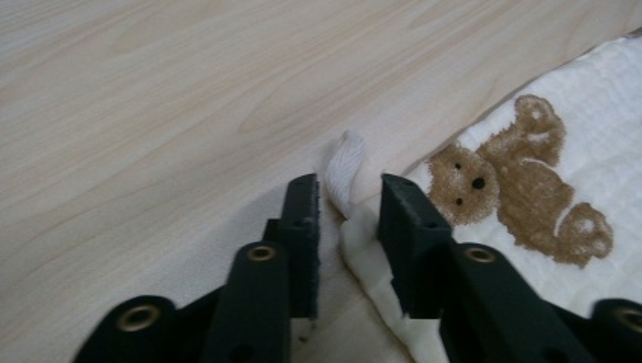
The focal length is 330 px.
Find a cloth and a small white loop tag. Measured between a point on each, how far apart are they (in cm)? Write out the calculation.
Cloth: at (604, 114), depth ≈ 14.4 cm
Small white loop tag: at (344, 171), depth ≈ 12.1 cm
Difference across the image ≈ 11.9 cm
Depth difference = 14.4 - 12.1 = 2.3 cm
Distance = √(difference across the image² + depth difference²) = √(11.9² + 2.3²) = 12.1 cm
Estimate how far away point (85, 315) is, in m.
0.096
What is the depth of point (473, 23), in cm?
16.5
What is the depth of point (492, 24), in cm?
16.6
